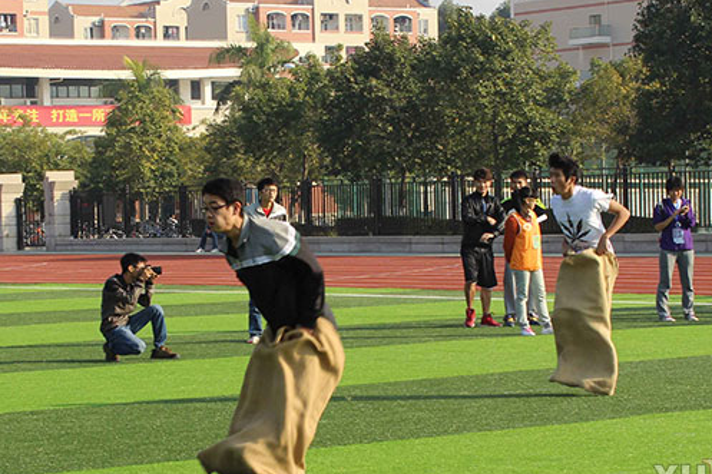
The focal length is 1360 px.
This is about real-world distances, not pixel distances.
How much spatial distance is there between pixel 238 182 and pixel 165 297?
16490 millimetres

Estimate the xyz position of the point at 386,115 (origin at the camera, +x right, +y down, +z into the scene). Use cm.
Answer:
(92, -372, 4146)

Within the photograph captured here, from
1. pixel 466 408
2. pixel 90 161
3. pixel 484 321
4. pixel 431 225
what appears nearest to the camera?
pixel 466 408

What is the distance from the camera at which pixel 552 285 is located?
949 inches

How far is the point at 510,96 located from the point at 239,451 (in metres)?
33.1

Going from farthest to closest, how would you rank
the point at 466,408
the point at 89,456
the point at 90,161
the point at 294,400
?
the point at 90,161 → the point at 466,408 → the point at 89,456 → the point at 294,400

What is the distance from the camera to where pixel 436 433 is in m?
9.02

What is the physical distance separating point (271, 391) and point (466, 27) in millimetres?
33857

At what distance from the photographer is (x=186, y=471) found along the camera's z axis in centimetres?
792

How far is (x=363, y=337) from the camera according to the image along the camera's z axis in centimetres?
1584

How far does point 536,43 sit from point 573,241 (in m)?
31.0

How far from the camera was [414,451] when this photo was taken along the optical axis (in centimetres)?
837

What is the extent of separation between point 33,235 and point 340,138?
42.2ft

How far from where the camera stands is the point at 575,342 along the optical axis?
10.6 meters

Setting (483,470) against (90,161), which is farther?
(90,161)

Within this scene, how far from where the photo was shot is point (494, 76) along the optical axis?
39.7m

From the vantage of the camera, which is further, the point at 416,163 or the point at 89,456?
the point at 416,163

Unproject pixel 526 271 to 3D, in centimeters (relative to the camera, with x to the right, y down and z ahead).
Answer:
(194, 39, 1549)

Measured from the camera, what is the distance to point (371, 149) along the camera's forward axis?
4104cm

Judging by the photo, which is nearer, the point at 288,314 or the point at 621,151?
the point at 288,314

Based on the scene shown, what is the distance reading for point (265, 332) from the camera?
7388 mm

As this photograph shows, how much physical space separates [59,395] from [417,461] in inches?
173

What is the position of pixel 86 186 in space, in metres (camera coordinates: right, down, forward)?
(-12.00, -2.23, 60.31)
